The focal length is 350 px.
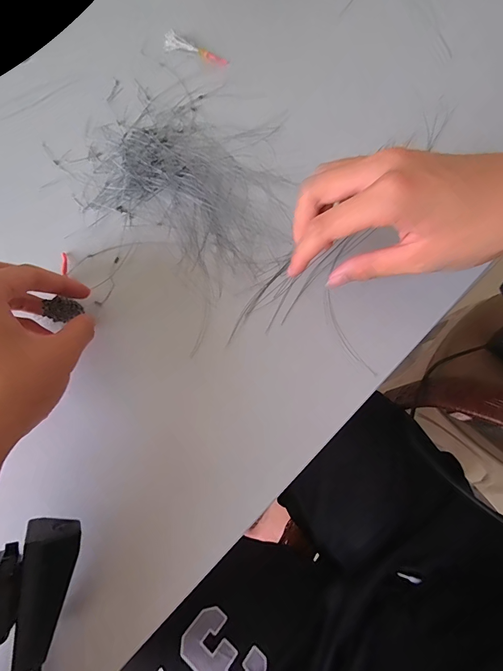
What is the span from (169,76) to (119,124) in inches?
3.24

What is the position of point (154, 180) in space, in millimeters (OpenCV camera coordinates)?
(-92, -147, 335)

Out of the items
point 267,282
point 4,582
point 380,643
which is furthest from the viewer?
point 380,643

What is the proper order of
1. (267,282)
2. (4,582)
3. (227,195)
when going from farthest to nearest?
(227,195), (267,282), (4,582)

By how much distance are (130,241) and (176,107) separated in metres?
0.17

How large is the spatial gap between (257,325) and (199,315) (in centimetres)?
4.9

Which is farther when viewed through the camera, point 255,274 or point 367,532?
point 367,532

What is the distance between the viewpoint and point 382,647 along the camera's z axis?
0.36 metres

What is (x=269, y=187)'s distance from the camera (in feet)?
1.11

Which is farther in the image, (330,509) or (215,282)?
(330,509)

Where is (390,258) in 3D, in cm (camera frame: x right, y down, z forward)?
(9.4, -5.2, 23.9)

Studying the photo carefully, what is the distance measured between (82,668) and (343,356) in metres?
0.27

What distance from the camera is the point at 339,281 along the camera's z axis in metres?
0.27

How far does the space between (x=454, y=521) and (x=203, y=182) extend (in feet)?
1.53

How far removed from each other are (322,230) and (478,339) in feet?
1.58

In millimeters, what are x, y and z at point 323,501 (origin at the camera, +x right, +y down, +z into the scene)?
(91, 212, 453)

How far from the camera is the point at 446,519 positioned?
1.372 ft

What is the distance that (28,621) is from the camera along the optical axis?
0.628 feet

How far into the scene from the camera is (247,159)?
0.35 m

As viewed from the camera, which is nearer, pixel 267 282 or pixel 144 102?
pixel 267 282

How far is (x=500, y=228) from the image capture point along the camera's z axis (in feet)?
0.67

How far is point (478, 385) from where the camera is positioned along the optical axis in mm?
405

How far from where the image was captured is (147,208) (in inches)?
12.98
